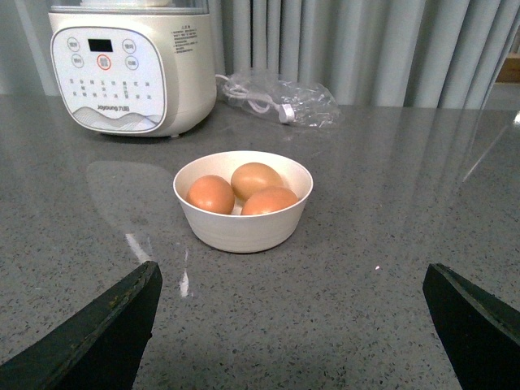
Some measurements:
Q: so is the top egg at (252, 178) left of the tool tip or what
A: yes
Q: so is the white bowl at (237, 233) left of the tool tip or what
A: yes
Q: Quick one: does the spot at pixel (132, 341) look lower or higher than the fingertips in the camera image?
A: lower
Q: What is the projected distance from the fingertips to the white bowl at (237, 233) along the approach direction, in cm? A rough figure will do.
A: 12 cm
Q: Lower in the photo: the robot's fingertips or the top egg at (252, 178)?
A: the robot's fingertips
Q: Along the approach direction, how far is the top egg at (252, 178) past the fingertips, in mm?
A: 187 mm
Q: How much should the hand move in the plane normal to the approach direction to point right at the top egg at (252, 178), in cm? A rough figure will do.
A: 2 cm to the left / 6 cm down
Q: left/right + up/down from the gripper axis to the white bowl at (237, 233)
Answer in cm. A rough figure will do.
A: 3 cm to the left / 7 cm down
